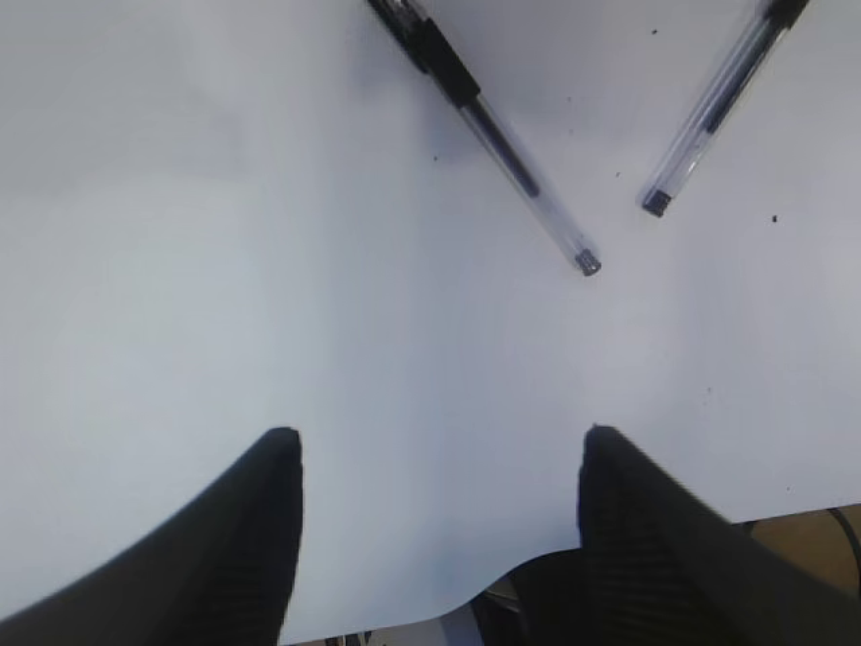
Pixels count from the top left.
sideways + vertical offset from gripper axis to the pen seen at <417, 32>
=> left 0.8 centimeters, up 7.7 centimeters
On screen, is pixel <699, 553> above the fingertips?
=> no
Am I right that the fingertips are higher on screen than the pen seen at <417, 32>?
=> no
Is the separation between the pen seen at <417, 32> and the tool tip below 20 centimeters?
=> yes
